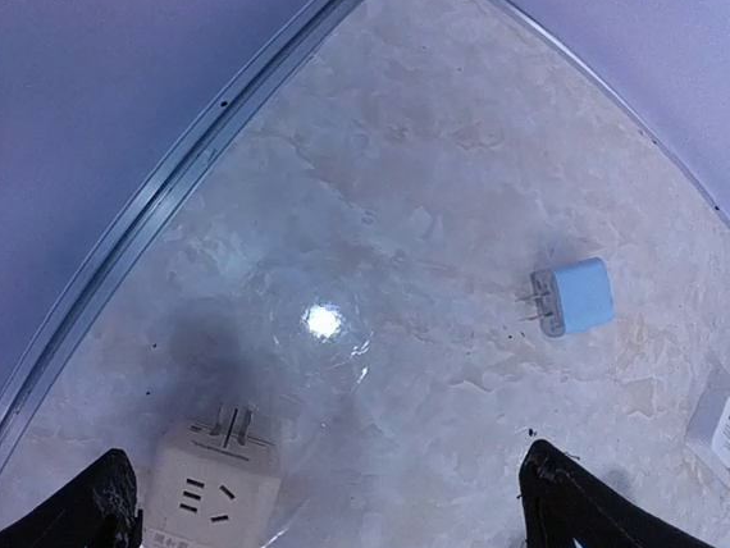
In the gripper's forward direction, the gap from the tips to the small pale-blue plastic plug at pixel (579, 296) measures 139 millimetres.
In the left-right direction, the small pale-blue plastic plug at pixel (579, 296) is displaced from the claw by 153 millimetres right.
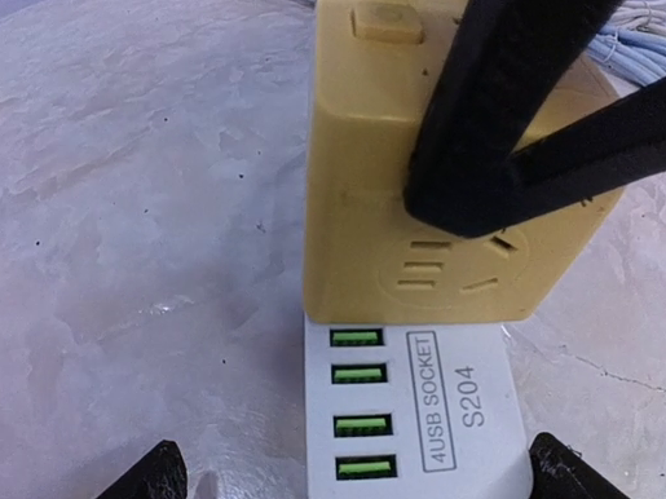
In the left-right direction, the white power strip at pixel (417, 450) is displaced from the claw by 13 millimetres right.
